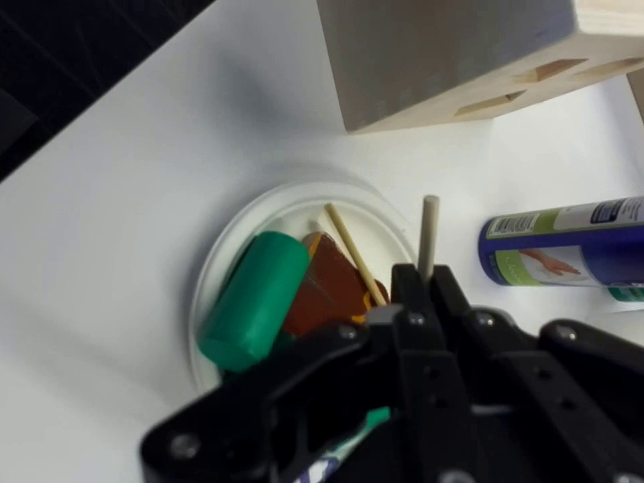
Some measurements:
how far away is the table seen at (x=119, y=289) from the chopstick seen at (x=428, y=229)
Round it. 14 cm
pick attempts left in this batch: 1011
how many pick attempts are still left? 1011 pick attempts
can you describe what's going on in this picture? a black gripper is holding a thin stick above a white surface. below it there's a round white dish with a few things in it, including a green one and a brown one. a wooden box with cutouts and a blue labelled container are off to the right.
The chopstick seen at (x=428, y=229) vs the surface at (x=579, y=310): is the first one farther from the camera? Answer yes or no. No
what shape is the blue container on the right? it's a cylinder lying on its side.
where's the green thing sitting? in the white round dish
